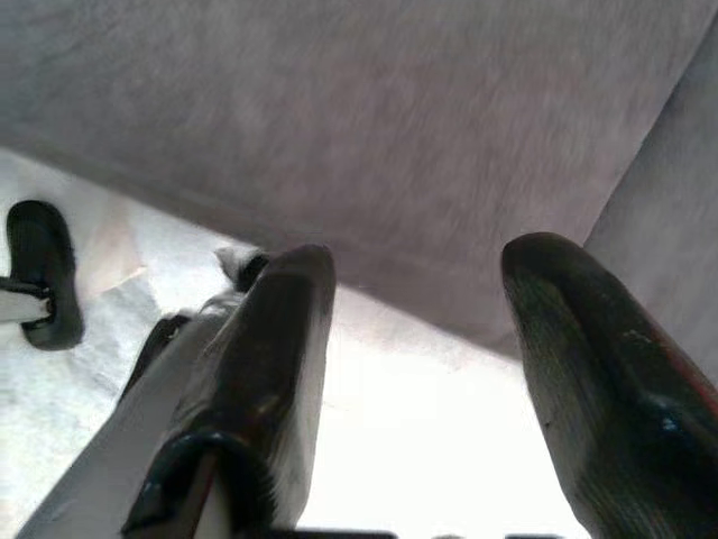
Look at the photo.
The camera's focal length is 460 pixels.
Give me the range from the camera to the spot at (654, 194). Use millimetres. 230 millimetres
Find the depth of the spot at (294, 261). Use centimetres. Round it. 8 centimetres
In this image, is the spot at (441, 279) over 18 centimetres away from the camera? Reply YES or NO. YES
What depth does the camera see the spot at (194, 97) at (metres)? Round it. 0.24 metres
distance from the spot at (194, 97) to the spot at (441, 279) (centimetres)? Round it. 18 centimetres
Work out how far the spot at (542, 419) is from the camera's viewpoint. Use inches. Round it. 3 inches
